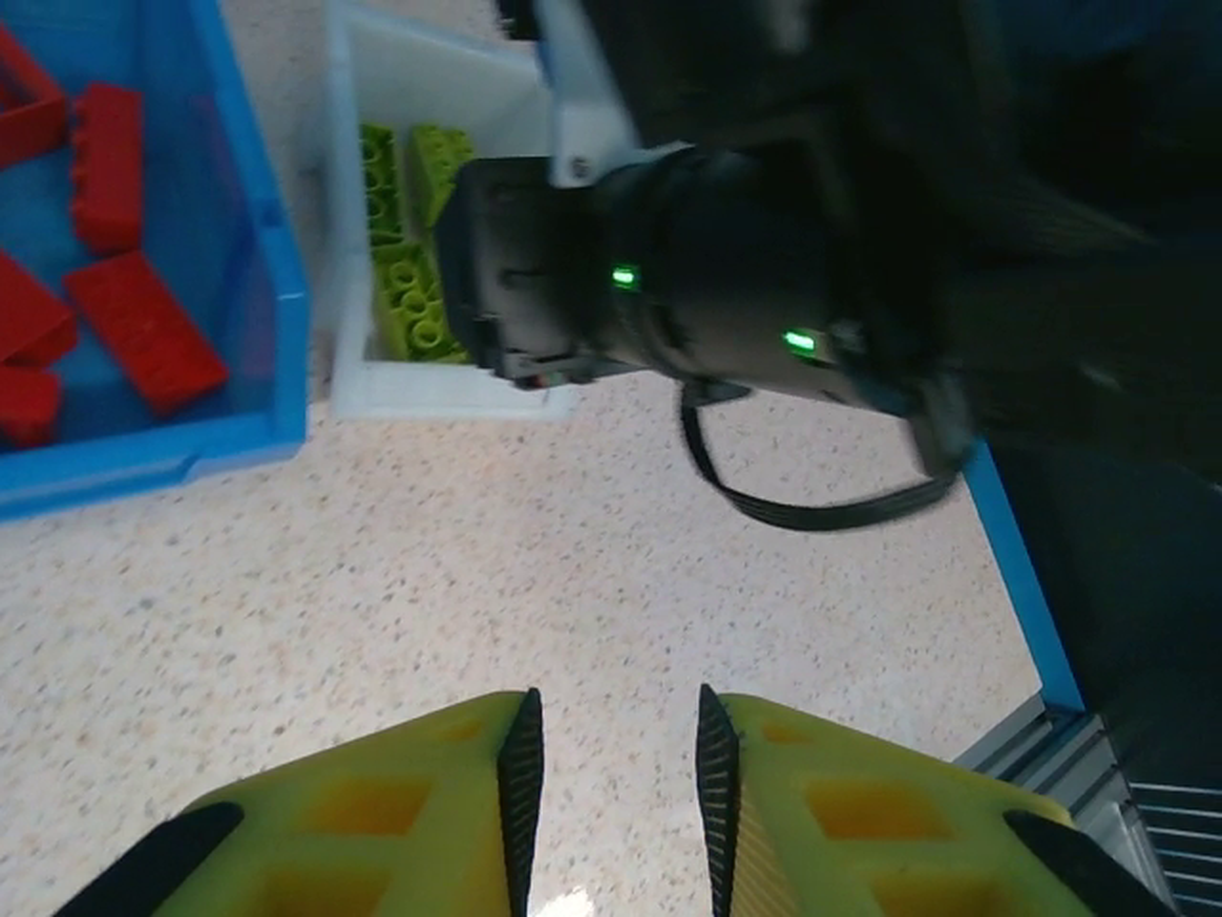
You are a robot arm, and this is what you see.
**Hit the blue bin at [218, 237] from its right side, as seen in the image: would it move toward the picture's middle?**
no

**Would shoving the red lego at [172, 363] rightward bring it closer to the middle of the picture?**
yes

